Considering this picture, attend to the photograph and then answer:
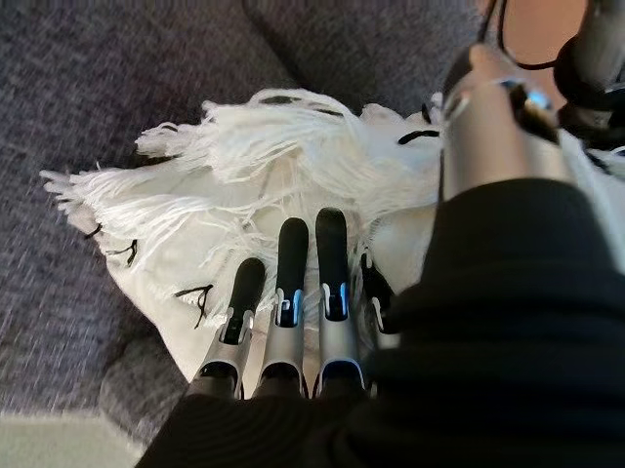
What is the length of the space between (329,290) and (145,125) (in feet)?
0.850

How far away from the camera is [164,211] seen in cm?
17.0

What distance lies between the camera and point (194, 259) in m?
0.166

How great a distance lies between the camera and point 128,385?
23.7 cm

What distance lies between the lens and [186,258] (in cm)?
16.8

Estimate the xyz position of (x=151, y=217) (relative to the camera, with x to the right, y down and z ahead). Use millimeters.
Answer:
(-88, -11, 171)

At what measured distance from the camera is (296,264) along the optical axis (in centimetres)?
12.5

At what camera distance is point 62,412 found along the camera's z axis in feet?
0.746

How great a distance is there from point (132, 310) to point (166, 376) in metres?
0.062

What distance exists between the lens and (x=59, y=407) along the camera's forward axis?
0.223 m

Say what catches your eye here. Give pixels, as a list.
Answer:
- cushion [265, 186]

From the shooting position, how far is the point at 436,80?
538 mm

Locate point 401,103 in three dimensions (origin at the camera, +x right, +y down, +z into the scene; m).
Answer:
(0.181, -0.252, 0.563)
